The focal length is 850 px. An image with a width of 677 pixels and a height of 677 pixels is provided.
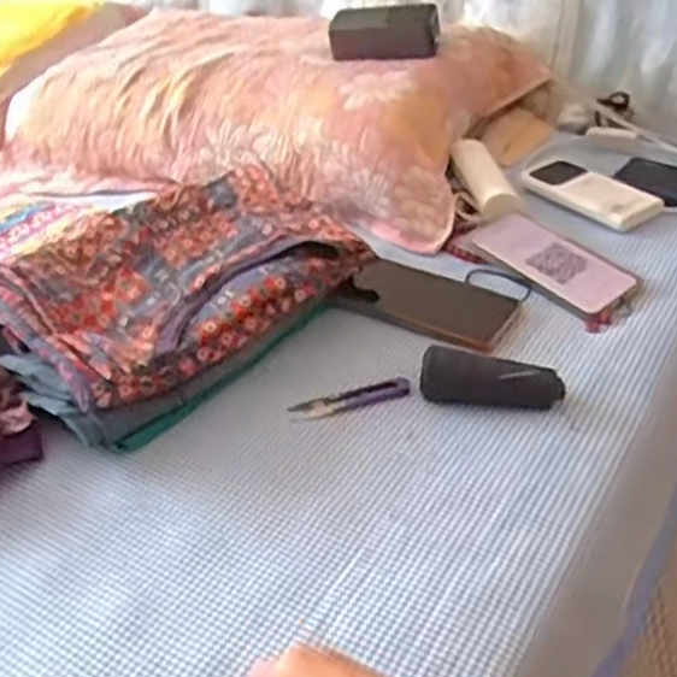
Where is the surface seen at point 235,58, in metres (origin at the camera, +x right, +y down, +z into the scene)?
(-0.133, -0.361, 1.082)

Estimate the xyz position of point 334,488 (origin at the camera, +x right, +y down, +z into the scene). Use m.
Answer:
(-0.003, 0.109, 0.623)

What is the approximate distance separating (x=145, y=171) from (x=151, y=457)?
51.4 centimetres

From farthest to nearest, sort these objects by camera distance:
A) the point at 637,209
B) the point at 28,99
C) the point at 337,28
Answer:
the point at 28,99
the point at 337,28
the point at 637,209

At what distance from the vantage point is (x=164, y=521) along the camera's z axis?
23.84 inches

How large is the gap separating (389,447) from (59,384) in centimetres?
26.3

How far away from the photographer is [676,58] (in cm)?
103.2

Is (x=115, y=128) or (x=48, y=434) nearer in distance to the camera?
(x=48, y=434)

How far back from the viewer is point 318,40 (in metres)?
1.088

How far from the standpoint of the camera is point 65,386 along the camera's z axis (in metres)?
0.661

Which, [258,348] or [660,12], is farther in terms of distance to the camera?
[660,12]

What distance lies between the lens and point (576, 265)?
820 millimetres

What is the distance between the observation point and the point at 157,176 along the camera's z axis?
1.048 metres

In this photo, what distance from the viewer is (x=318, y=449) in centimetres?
65.6

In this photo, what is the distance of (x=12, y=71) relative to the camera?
1.203m

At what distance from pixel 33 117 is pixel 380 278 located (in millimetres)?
584

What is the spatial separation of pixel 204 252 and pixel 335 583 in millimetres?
330

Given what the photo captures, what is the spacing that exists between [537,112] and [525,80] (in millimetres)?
54

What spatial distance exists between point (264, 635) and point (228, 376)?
230 mm

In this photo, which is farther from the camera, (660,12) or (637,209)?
(660,12)

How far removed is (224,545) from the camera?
0.593 meters

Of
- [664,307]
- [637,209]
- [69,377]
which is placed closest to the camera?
[69,377]

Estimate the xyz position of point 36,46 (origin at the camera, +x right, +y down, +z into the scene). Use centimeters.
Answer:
(-43.7, -42.3, 120.5)
